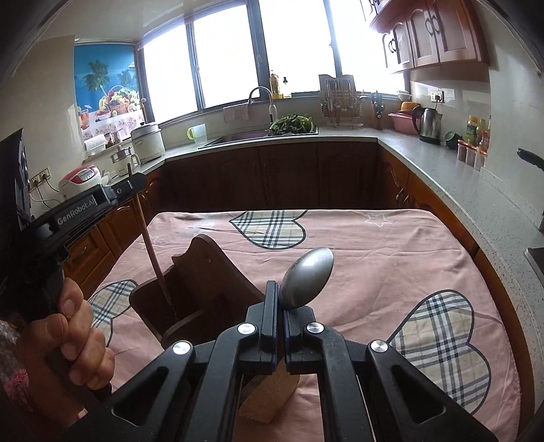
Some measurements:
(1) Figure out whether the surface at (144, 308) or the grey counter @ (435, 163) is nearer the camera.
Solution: The surface at (144, 308).
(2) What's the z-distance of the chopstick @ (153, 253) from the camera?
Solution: 6.9 inches.
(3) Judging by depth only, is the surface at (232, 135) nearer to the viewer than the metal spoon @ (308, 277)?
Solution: No.
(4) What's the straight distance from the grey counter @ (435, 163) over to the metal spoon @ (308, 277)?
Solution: 32.8 inches.
